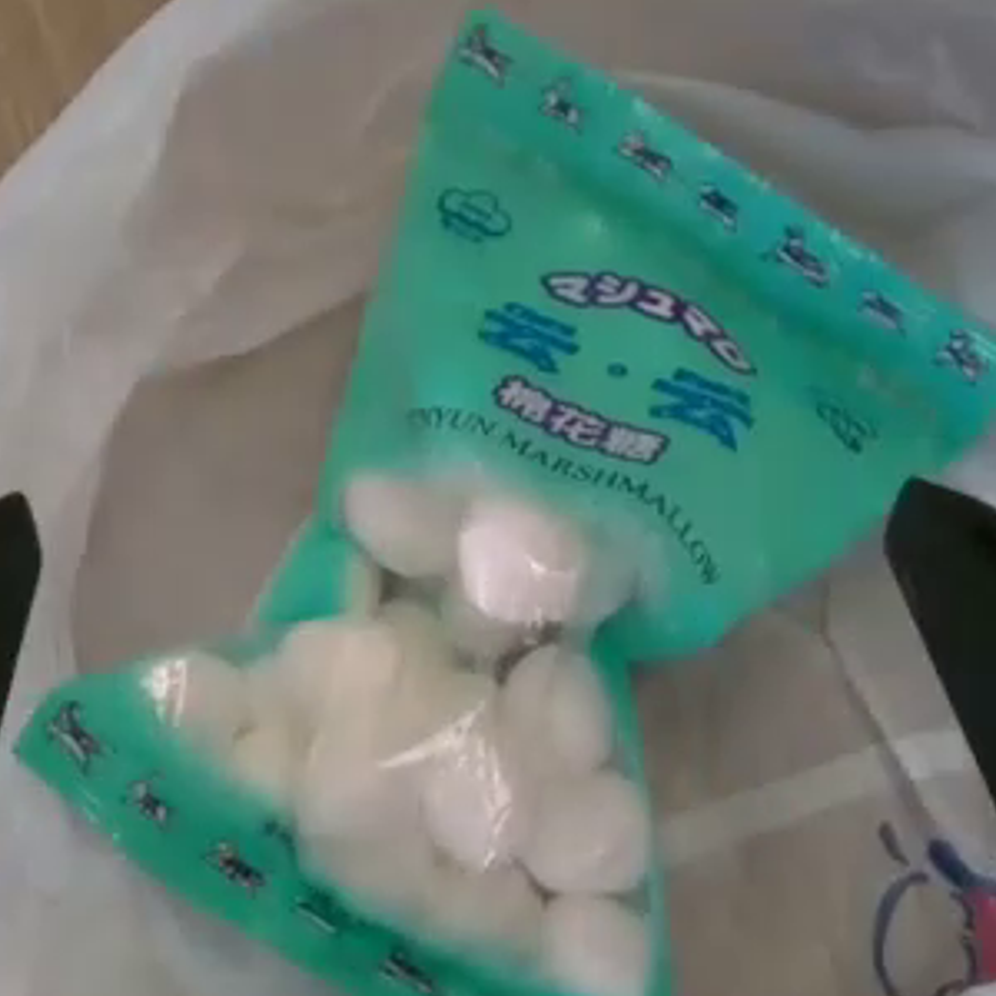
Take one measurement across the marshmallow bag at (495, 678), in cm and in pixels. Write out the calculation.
Actual size ≈ 16.9 cm
Opposite edges: (314, 970), (792, 204)
Size in the image = √((792 - 314)² + (970 - 204)²) = 903 px
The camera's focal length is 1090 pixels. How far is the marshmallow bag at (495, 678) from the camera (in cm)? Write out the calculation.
Depth = focal length × actual size / size in the image = 1090 × 16.9 / 903 = 20.4 cm
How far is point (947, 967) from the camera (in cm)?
19.6
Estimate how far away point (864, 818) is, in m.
0.214
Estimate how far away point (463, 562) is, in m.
0.206
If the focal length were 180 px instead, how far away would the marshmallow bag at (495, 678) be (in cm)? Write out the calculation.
Depth = focal length × actual size / size in the image = 180 × 16.9 / 903 = 3.4 cm
